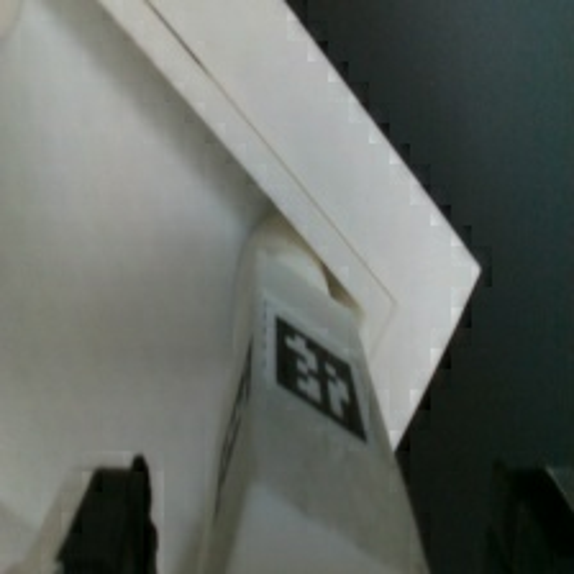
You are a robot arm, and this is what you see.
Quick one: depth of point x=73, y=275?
146 mm.

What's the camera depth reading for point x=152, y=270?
148 mm.

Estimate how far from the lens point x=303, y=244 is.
130 mm.

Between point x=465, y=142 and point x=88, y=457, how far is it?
161 mm.

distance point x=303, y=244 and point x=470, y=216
71 mm.

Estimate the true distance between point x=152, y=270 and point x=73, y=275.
28 mm.

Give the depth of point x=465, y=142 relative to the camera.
152 mm.

